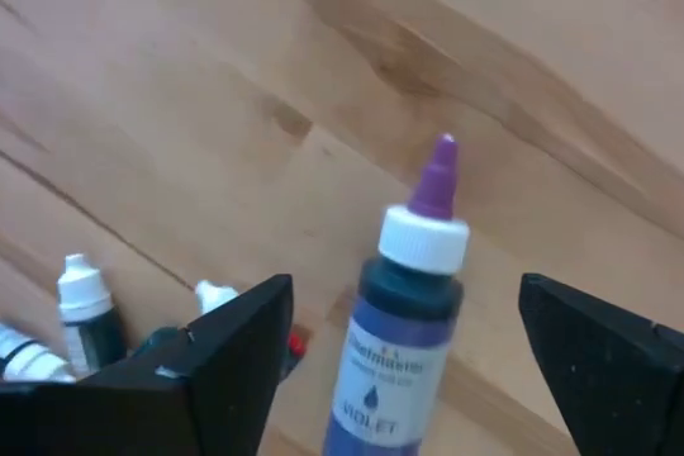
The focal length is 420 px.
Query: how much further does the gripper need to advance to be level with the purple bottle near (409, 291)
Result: 1.9 centimetres
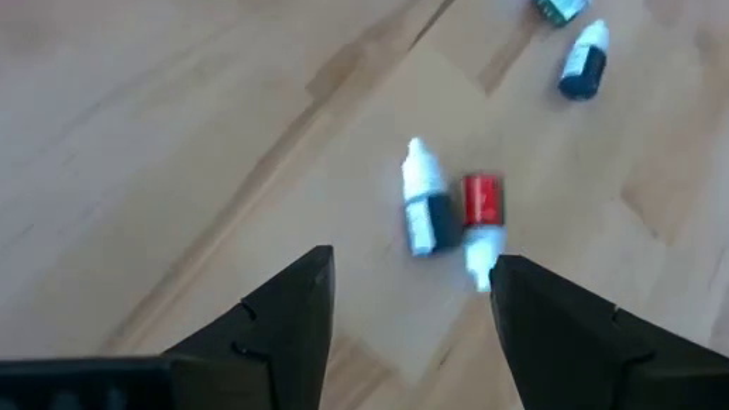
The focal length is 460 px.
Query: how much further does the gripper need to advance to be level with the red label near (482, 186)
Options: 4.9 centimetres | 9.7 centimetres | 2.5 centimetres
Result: 9.7 centimetres
